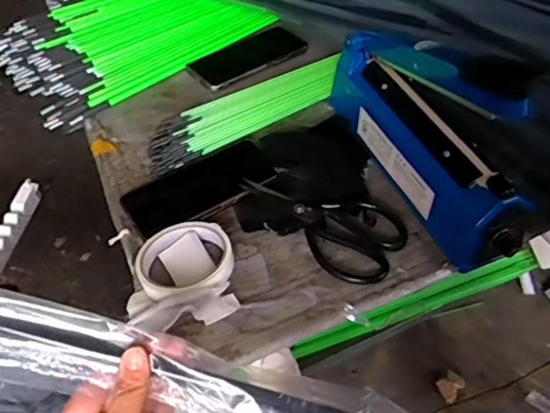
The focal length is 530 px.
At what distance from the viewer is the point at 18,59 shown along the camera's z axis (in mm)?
744

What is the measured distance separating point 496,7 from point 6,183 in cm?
159.4

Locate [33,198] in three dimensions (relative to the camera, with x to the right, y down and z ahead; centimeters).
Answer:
(-42.7, -1.5, 97.2)

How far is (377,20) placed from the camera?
0.650 m

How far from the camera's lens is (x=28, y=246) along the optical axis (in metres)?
1.551

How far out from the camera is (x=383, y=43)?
56.0 centimetres

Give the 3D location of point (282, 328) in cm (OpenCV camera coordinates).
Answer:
(0.7, 10.6, 46.4)

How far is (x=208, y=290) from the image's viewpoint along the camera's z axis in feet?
1.538

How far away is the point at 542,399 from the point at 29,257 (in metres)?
1.339

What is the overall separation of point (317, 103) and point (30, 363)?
0.444m

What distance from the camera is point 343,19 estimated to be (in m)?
0.684

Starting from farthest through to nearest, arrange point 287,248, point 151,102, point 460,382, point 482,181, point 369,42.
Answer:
1. point 460,382
2. point 151,102
3. point 369,42
4. point 287,248
5. point 482,181

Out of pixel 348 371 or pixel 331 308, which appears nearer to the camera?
pixel 331 308

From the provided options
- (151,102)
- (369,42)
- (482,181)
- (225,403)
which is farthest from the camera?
(151,102)

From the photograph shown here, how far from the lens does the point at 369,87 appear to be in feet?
1.901

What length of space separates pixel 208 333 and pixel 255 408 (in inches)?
5.25

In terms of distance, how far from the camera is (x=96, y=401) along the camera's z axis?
13.18 inches

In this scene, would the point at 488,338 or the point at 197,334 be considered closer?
the point at 197,334

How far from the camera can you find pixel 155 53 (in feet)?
2.448

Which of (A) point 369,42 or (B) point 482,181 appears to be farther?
(A) point 369,42

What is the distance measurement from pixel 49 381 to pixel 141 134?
0.374 m

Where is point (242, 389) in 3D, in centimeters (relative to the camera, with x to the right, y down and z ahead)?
(-2.1, 11.8, 34.3)

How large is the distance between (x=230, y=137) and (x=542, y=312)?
932mm
